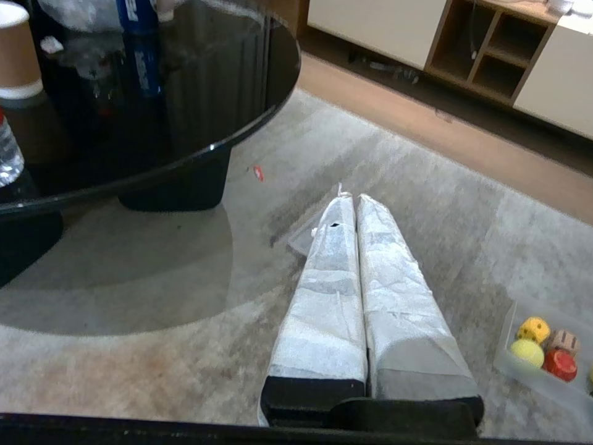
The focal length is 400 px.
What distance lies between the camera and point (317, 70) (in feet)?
5.656

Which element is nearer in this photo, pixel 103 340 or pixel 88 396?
pixel 88 396

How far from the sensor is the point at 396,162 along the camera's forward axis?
1296 mm

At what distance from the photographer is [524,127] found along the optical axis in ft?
5.255

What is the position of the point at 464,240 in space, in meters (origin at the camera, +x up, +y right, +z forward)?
(-0.051, 0.461, 1.069)

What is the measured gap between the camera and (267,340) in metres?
0.796

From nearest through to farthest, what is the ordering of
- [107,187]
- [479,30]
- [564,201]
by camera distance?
[107,187], [564,201], [479,30]

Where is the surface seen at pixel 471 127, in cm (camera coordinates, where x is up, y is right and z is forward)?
(37.6, 69.2, 154.7)

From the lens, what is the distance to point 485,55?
5.066 feet

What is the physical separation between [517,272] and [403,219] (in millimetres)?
323

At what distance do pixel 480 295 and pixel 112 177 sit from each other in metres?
0.841

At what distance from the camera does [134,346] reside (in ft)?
2.493

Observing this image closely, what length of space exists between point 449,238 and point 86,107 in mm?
891

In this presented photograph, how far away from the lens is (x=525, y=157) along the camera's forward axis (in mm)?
1431

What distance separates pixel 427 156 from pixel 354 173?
30.6 cm

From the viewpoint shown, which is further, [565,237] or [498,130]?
[498,130]

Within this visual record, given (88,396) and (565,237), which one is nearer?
(88,396)

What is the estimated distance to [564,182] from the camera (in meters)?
1.348

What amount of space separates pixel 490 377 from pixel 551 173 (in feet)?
3.028

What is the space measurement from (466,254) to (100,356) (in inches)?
34.32

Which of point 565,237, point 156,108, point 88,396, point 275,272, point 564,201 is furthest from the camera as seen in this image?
point 564,201

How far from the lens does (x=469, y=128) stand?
153.8 cm

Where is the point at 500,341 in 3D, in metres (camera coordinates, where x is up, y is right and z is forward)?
(-0.256, 0.439, 0.830)
